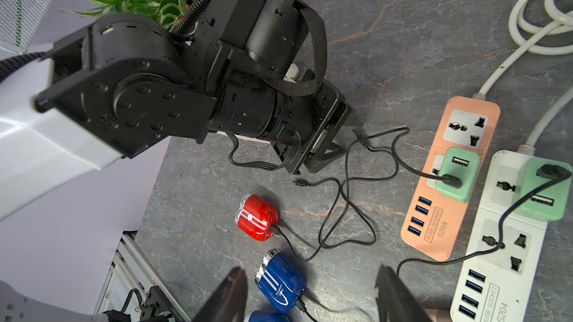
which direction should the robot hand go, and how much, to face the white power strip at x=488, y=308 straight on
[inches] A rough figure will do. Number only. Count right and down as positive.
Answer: (+6, +5)
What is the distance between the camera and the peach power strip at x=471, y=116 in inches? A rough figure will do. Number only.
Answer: 10
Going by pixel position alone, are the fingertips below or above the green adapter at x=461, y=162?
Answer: below
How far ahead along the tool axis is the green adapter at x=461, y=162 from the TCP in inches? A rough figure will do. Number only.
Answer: 5
